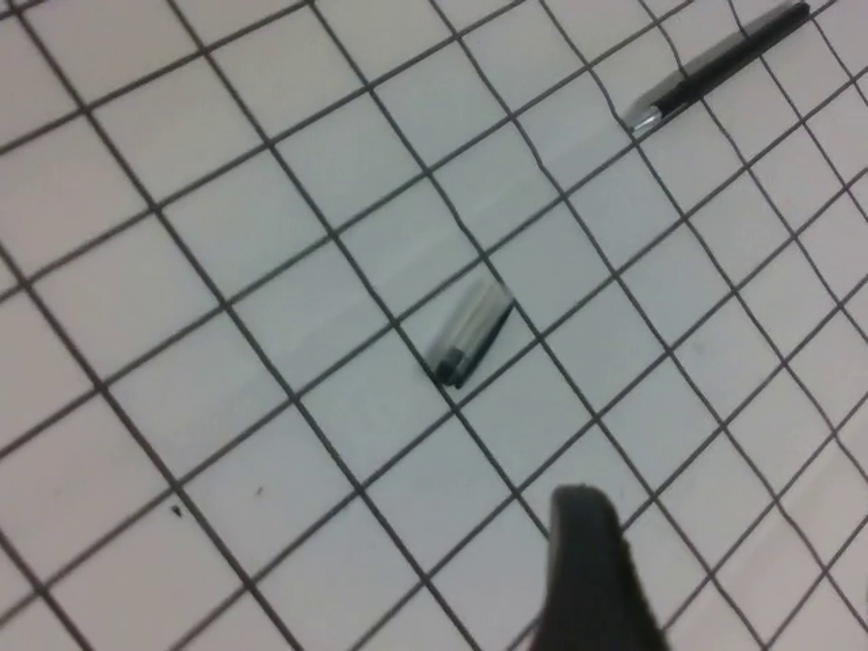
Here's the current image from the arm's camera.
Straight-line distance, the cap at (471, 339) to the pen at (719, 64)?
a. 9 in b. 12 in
a.
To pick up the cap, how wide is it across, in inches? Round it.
1 in
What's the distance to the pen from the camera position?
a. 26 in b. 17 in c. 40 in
b.
